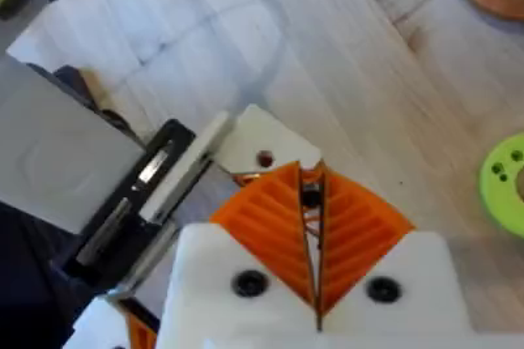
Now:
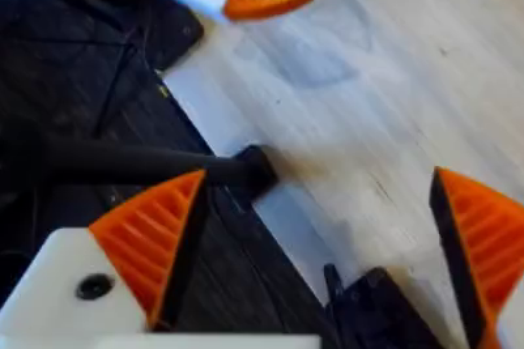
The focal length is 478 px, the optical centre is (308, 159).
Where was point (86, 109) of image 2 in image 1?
hidden
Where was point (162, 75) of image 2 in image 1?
hidden
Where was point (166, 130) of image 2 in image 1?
hidden
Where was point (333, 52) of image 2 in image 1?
hidden
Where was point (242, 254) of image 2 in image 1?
hidden
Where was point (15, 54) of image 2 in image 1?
out of view
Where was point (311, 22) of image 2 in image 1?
hidden
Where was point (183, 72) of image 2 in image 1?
hidden
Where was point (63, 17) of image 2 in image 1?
hidden
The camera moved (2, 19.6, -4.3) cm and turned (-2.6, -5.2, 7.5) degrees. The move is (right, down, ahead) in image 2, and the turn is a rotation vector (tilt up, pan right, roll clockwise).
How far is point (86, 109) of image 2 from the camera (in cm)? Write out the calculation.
Same point in image 1: hidden, so can't triangulate
Depth by eye ~ 154.0 cm
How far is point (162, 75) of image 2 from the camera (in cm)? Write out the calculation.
Same point in image 1: hidden, so can't triangulate
Depth by eye ~ 51.4 cm
